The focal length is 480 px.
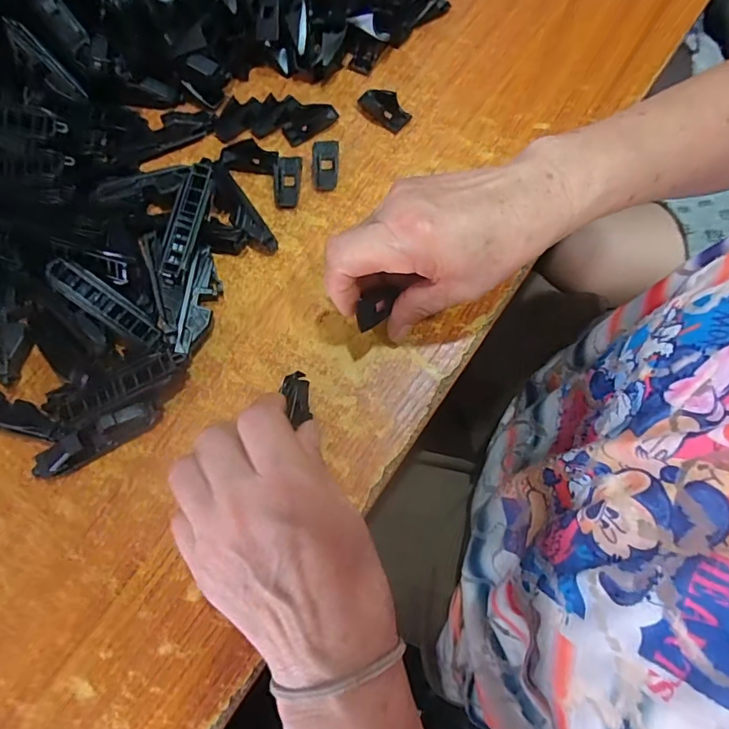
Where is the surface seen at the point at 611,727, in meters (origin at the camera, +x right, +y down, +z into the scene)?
(0.097, 0.142, 0.189)

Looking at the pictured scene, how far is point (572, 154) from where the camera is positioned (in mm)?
251

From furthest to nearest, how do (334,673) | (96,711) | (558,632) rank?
(96,711)
(558,632)
(334,673)

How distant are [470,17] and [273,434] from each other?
1.238 feet

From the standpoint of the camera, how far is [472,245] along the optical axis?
241mm

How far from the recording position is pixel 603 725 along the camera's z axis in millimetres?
192

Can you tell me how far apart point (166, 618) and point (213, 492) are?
10.4cm

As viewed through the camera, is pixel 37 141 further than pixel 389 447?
Yes

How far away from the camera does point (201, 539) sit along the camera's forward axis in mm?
219

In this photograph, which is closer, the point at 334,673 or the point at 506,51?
the point at 334,673

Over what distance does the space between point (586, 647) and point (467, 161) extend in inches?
11.96

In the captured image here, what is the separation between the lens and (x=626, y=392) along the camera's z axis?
24.9 cm

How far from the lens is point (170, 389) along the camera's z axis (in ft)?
1.002

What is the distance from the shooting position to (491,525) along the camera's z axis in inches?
14.02

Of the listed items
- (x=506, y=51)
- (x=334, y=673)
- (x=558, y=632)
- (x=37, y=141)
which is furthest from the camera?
(x=506, y=51)

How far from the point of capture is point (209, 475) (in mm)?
226

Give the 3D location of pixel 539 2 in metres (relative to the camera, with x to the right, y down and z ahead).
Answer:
(0.144, -0.297, 0.396)

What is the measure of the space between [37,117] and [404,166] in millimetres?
256

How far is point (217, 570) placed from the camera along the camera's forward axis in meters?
0.214

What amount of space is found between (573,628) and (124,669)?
23.3cm

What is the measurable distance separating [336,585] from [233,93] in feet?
1.183

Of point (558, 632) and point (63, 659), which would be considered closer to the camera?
point (558, 632)

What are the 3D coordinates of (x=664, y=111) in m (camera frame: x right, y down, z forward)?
(0.164, -0.138, 0.263)
